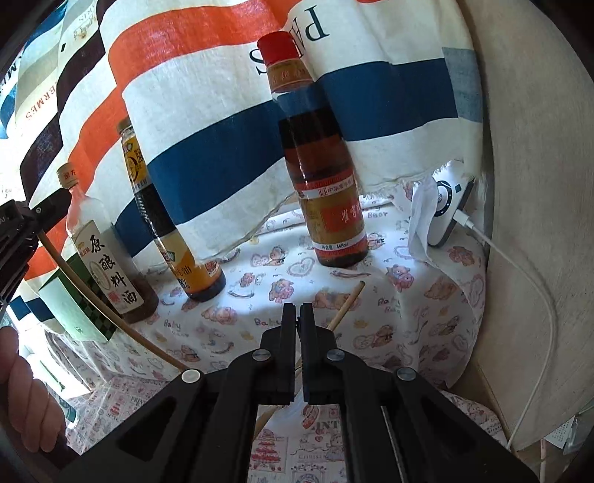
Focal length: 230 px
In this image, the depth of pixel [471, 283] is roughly 18 cm.
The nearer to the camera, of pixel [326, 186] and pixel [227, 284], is pixel [326, 186].
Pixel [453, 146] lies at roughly 18 cm from the camera.
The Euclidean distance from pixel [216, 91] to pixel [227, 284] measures 23 cm.
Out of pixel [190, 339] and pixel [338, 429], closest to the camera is pixel [338, 429].
